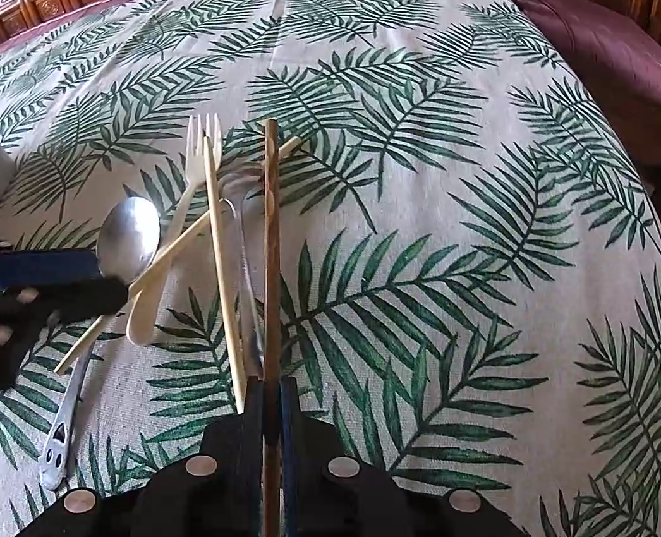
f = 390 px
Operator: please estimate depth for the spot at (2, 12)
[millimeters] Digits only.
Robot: 900
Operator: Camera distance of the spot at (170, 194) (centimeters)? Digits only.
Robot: 22.3
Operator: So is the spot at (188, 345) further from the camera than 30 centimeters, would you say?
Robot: No.
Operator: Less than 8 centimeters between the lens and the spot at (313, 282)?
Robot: No.
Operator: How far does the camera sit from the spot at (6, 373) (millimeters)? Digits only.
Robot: 77
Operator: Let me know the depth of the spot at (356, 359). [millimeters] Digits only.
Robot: 166
